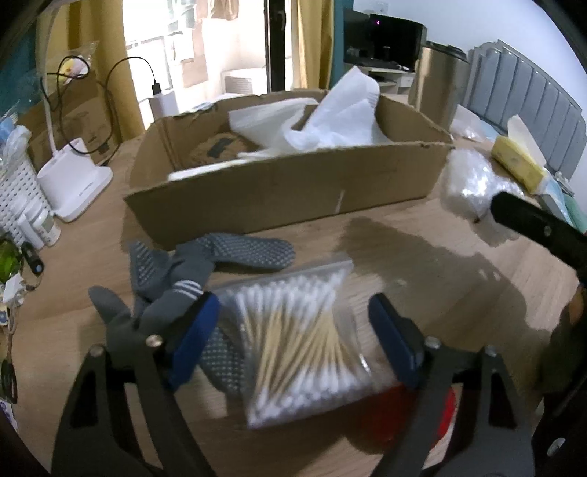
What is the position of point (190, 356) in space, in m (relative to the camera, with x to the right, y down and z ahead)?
(-0.038, 0.045, 0.070)

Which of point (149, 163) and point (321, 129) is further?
point (321, 129)

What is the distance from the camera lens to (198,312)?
85 mm

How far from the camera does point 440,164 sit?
0.16 metres

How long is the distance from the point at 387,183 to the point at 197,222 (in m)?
0.14

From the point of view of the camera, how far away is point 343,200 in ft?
0.54

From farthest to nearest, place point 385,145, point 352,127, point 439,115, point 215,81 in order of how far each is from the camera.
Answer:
point 215,81 → point 439,115 → point 352,127 → point 385,145

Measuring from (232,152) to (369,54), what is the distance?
1759mm

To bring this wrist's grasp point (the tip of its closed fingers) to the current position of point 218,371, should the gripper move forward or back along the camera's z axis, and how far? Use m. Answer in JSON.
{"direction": "back", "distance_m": 0.030}

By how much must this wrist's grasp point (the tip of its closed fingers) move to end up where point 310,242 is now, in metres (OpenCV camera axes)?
(0.014, -0.031, 0.034)

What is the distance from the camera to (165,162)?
191 millimetres

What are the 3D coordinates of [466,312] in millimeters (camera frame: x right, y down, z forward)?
(129, 55, 122)

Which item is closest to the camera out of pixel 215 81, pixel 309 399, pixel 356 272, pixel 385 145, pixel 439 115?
pixel 309 399

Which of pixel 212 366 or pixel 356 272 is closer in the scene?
pixel 212 366

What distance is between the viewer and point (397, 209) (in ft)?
0.61

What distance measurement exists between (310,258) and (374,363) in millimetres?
82

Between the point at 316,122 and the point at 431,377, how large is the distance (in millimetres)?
219

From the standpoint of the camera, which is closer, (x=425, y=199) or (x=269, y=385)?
(x=269, y=385)

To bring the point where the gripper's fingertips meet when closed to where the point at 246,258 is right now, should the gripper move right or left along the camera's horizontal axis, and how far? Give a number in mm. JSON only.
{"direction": "left", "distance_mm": 28}

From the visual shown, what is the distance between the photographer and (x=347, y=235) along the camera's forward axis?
0.554 ft

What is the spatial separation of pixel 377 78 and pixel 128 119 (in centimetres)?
136.9

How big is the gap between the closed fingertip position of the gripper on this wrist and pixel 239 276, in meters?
0.04

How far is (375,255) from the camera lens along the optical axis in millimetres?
156

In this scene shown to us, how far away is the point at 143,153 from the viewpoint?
144 mm

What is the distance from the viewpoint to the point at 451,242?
16.2 cm

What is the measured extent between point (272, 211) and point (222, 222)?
0.04 metres

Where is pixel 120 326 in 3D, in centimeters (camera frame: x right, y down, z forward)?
(-9.4, 4.9, 9.0)
